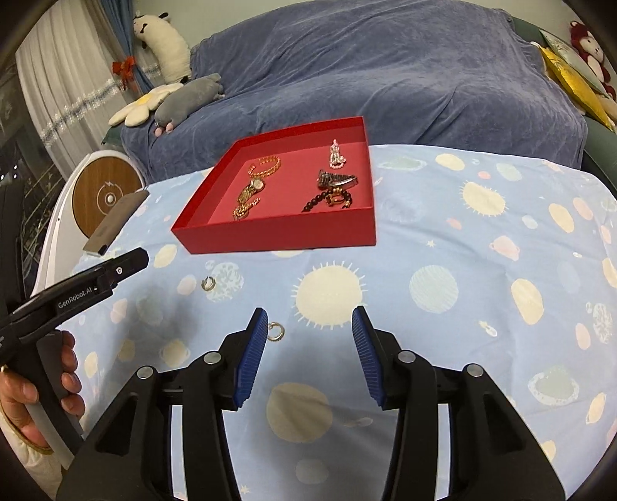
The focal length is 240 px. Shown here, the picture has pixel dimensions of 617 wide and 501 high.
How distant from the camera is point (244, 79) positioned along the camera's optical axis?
1045 millimetres

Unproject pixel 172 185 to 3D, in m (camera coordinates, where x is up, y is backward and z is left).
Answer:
(0.151, -0.477, 0.321)

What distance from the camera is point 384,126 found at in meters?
0.67

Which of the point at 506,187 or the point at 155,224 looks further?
the point at 155,224

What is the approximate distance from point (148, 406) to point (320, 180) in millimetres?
299

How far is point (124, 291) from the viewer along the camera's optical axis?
28.4 cm

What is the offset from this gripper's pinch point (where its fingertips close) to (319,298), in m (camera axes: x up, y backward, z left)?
(-0.007, -0.082, -0.008)

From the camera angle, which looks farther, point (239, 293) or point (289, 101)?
point (289, 101)

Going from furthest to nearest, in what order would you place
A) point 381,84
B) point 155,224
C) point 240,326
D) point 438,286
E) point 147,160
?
point 147,160
point 381,84
point 155,224
point 240,326
point 438,286

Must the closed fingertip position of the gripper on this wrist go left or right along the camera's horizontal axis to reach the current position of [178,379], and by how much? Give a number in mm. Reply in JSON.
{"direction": "left", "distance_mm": 49}

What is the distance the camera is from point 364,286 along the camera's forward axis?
0.680 ft

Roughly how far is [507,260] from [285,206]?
27.4 centimetres

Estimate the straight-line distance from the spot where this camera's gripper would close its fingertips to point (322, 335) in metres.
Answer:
0.07

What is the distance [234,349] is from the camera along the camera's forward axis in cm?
8.5

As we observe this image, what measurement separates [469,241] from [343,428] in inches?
8.24

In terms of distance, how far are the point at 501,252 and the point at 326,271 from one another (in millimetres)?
185

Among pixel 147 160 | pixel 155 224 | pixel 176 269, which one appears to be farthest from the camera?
pixel 147 160

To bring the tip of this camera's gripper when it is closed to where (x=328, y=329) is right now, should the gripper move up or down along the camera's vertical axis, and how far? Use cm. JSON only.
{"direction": "down", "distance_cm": 3.0}

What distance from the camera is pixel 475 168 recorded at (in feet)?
0.90

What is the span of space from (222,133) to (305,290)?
0.87 m

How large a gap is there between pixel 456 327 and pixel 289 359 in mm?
141

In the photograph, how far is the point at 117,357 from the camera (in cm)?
20.9

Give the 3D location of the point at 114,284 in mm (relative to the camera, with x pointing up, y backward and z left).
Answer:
(-25, -131, 145)

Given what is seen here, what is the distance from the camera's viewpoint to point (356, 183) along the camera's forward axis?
11.78 inches

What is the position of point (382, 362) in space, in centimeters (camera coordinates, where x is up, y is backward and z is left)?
(-4.1, -7.6, -2.7)

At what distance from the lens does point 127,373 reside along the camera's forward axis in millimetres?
192
